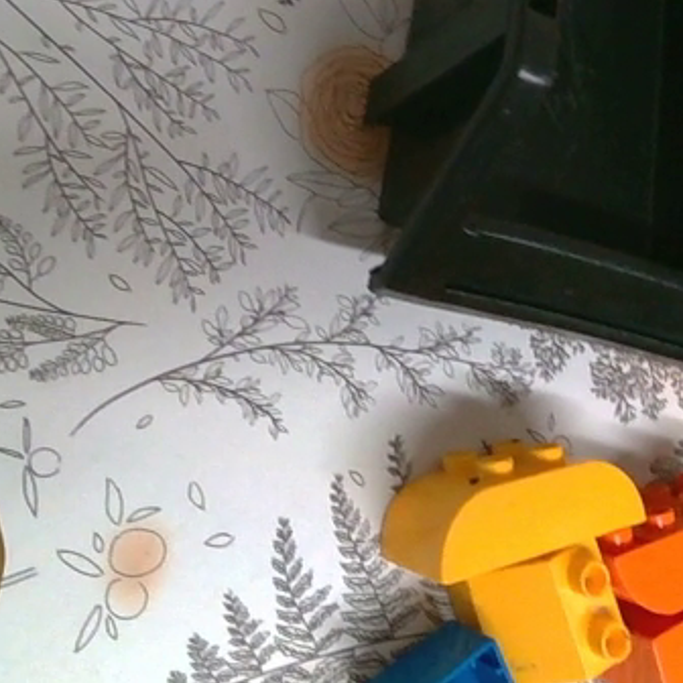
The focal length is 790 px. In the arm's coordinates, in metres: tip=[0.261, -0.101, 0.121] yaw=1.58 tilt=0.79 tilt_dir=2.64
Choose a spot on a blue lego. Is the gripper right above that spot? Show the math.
Blue lego: at (452, 671)
Spot straight below the gripper: (161, 460)
Gap right in the image ≈ 0.065 m
Gap up in the image ≈ -0.050 m
Image right, in the arm's axes = (cos(yaw), sin(yaw)) = (cos(1.58), sin(1.58)) = (-0.009, 1.000)
Image up, in the arm's axes = (-sin(yaw), cos(yaw)) = (-1.000, -0.009)
Move = gap right × image right + gap up × image up = 0.065 × (-0.009, 1.000) + (-0.050) × (-1.000, -0.009) = (0.049, 0.065) m
Target = tip + move = (0.261, -0.101) + (0.049, 0.065) = (0.310, -0.036) m
Distance to move = √(0.049² + 0.065²) = 0.081 m
Lined up (within 0.02 m)? 0.081 ≥ 0.02, so no
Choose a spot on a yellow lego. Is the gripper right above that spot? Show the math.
Yellow lego: at (501, 527)
Spot straight below the gripper: (161, 460)
Gap right in the image ≈ 0.075 m
Gap up in the image ≈ -0.017 m
Image right, in the arm's axes = (cos(yaw), sin(yaw)) = (cos(1.58), sin(1.58)) = (-0.009, 1.000)
Image up, in the arm's axes = (-sin(yaw), cos(yaw)) = (-1.000, -0.009)
Move = gap right × image right + gap up × image up = 0.075 × (-0.009, 1.000) + (-0.017) × (-1.000, -0.009) = (0.016, 0.075) m
Target = tip + move = (0.261, -0.101) + (0.016, 0.075) = (0.277, -0.026) m
Distance to move = √(0.016² + 0.075²) = 0.077 m
Lined up (within 0.02 m)? 0.077 ≥ 0.02, so no
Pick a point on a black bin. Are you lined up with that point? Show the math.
Black bin: at (637, 102)
Spot straight below the gripper: (161, 460)
Gap right in the image ≈ 0.158 m
Gap up in the image ≈ 0.113 m
Image right, in the arm's axes = (cos(yaw), sin(yaw)) = (cos(1.58), sin(1.58)) = (-0.009, 1.000)
Image up, in the arm's axes = (-sin(yaw), cos(yaw)) = (-1.000, -0.009)
Move = gap right × image right + gap up × image up = 0.158 × (-0.009, 1.000) + 0.113 × (-1.000, -0.009) = (-0.114, 0.157) m
Target = tip + move = (0.261, -0.101) + (-0.114, 0.157) = (0.147, 0.056) m
Distance to move = √((-0.114)² + 0.157²) = 0.194 m
Lined up (within 0.02 m)? 0.194 ≥ 0.02, so no
